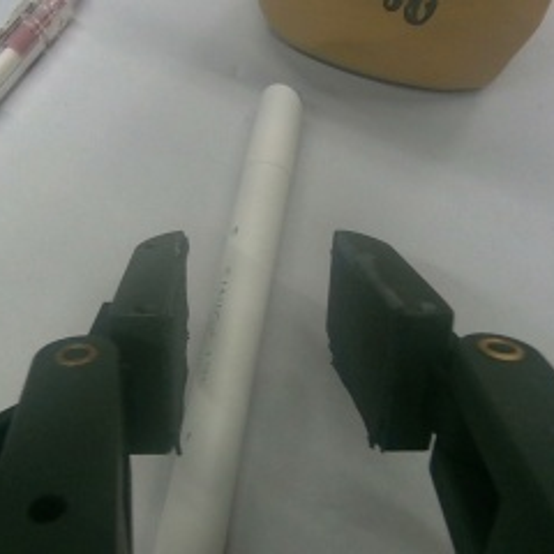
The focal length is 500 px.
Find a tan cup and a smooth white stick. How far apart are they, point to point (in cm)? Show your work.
Tan cup: pixel (439, 45), depth: about 12.5 cm
Smooth white stick: pixel (218, 398), depth: about 10.9 cm
Gap in the image plane: about 10.1 cm
Depth gap = 12.5 - 10.9 = 1.6 cm
Straight-line distance = sqrt(gap in the image plane^2 + depth gap^2) = sqrt(10.1^2 + 1.6^2) = 10.2 cm
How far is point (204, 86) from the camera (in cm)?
15.1
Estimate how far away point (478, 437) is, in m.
0.061
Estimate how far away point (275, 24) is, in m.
0.147
